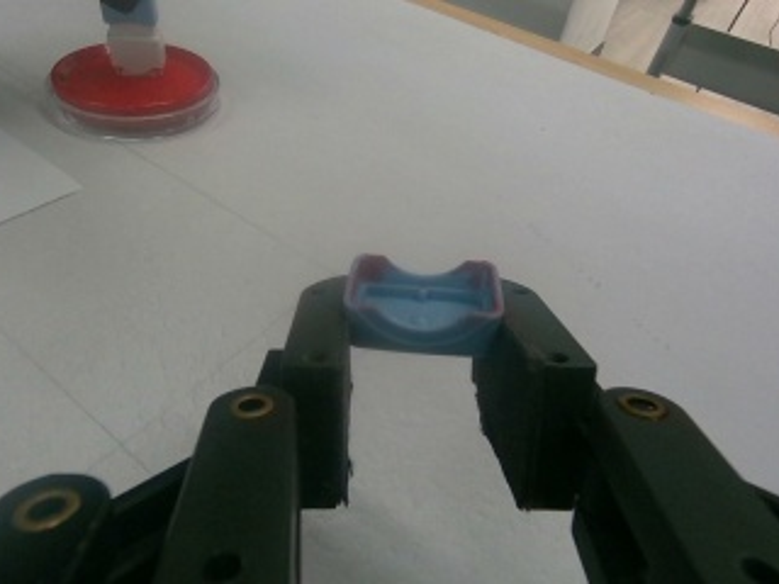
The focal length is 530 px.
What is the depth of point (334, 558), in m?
0.13
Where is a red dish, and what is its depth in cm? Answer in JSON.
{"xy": [135, 86], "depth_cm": 25.3}
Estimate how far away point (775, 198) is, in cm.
28.5
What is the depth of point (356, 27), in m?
0.38
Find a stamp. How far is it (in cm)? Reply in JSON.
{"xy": [135, 35], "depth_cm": 24.1}
